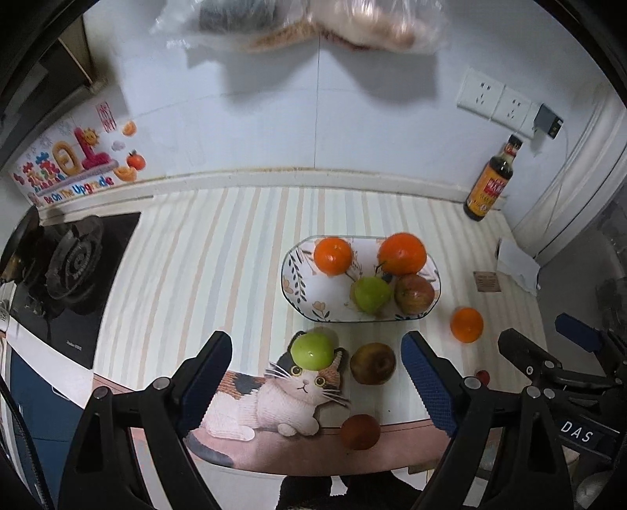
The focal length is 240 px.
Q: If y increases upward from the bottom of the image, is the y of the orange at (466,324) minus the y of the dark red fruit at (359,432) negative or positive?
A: Positive.
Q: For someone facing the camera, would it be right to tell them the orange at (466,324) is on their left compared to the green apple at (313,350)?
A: Yes.
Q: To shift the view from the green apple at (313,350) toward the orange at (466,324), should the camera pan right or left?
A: Right.
